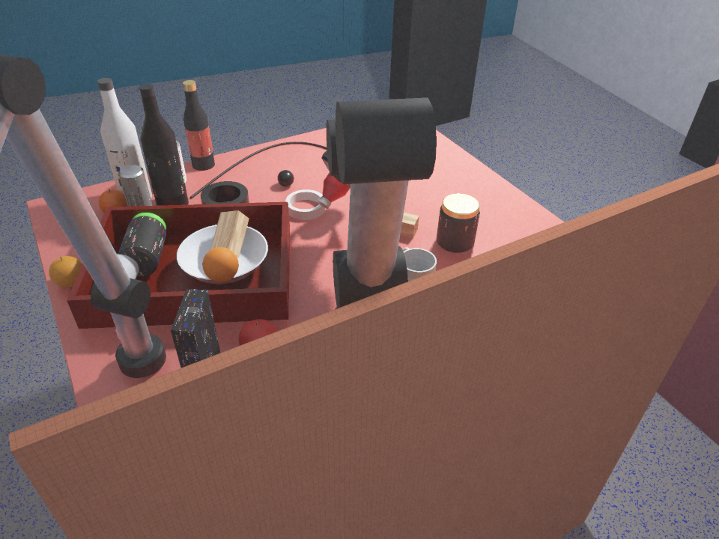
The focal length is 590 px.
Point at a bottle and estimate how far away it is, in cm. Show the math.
Pixel: (119, 135)
Endpoints: (104, 144), (136, 135)
Span in pixels = √((136 - 104)² + (144 - 135)²) = 33 px
True span ≈ 7.4 cm
Distance from the camera = focal length · true span / span in pixels = 590 · 7.4 / 33 = 132.3 cm
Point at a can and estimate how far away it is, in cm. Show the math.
Pixel: (135, 186)
Endpoints: (129, 166), (139, 205)
Span in pixels = √((139 - 129)² + (205 - 166)²) = 40 px
True span ≈ 8.9 cm
Distance from the camera = focal length · true span / span in pixels = 590 · 8.9 / 40 = 131.3 cm
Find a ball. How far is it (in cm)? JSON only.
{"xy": [285, 178], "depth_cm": 148.9}
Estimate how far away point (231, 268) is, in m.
1.127
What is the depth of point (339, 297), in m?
0.989
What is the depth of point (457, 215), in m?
1.257
